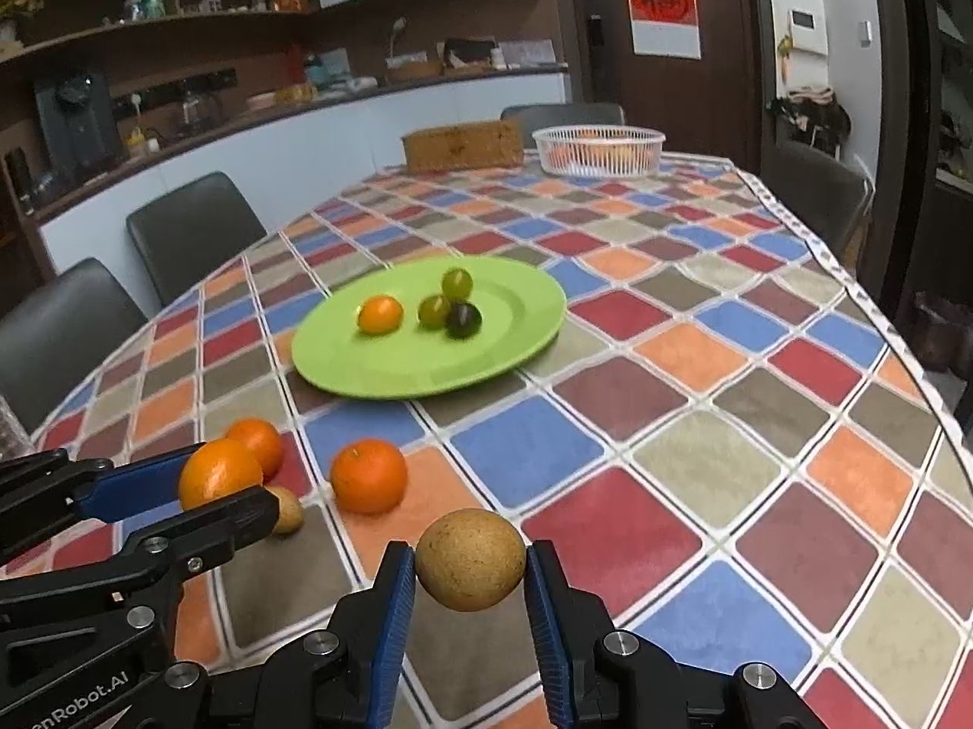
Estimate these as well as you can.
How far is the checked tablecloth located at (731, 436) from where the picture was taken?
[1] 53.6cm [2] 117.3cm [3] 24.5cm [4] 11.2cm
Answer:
3
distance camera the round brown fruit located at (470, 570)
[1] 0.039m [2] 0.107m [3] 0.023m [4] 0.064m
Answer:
2
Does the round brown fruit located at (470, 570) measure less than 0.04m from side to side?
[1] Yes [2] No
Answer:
1
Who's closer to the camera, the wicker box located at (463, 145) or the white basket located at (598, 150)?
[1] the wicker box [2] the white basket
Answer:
2
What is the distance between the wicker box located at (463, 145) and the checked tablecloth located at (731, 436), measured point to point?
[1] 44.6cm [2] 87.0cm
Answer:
2
